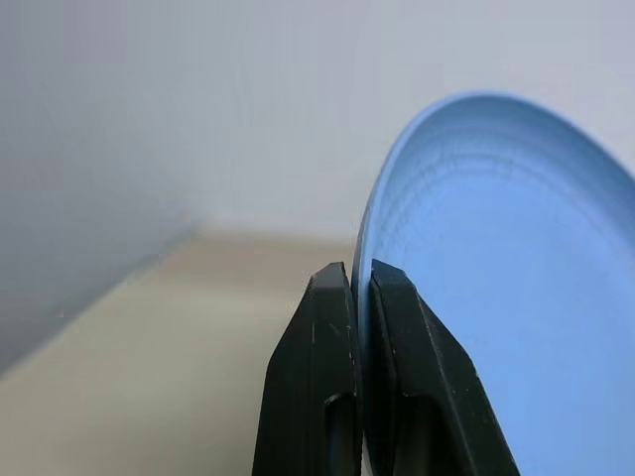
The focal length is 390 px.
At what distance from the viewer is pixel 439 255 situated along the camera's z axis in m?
0.136

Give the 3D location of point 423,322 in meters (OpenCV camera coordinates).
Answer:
(0.019, 0.015, 0.071)

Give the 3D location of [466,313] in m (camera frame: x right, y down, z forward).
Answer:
(0.051, 0.026, 0.132)

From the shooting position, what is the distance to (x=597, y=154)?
7.09 inches

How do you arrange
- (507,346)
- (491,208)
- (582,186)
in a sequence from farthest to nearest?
(582,186)
(491,208)
(507,346)

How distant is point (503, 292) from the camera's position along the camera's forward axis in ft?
0.476

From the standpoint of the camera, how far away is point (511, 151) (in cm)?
16.8

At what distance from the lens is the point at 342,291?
77mm

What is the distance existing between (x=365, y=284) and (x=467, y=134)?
0.322 ft

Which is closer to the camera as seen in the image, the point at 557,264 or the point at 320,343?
the point at 320,343

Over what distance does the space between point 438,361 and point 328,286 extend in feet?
0.081

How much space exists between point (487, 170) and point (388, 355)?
0.121 metres

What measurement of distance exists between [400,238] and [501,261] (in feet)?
0.169

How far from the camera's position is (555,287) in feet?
0.531

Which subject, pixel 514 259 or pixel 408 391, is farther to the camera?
pixel 514 259

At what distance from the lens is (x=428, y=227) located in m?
0.137

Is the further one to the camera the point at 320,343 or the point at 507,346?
the point at 507,346

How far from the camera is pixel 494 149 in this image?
163mm

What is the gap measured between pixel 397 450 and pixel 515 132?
149mm

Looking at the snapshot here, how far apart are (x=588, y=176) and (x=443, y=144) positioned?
9.1 cm

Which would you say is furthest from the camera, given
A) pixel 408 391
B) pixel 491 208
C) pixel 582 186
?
pixel 582 186

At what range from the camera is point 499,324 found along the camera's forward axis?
5.41 inches

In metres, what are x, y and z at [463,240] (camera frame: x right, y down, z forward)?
(0.054, 0.001, 0.145)
